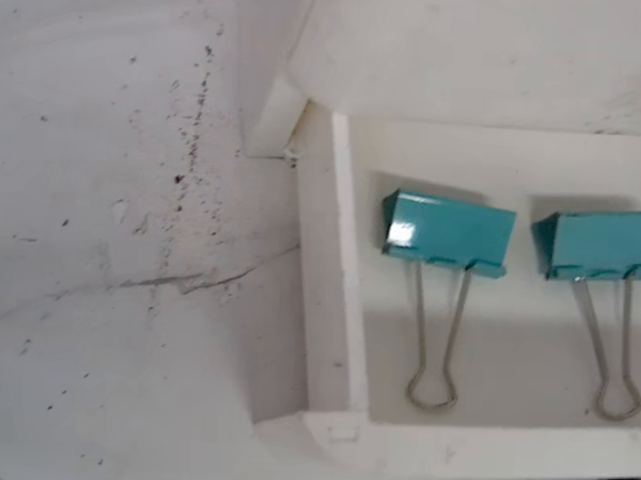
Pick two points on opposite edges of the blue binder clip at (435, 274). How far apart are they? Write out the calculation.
Physical size ≈ 8.0 cm
Edges: (410, 402), (451, 200)
Size in the image = √((451 − 410)² + (402 − 200)²) = 206 px
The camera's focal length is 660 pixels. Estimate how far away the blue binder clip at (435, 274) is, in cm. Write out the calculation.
Depth = focal length × physical size ÷ size in the image = 660 × 8.0 ÷ 206 = 25.6 cm
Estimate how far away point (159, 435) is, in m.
0.251
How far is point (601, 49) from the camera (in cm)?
18.0
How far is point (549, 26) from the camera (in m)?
0.169
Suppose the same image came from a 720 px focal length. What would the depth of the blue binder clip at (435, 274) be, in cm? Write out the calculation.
Depth = focal length × physical size ÷ size in the image = 720 × 8.0 ÷ 206 = 28.0 cm
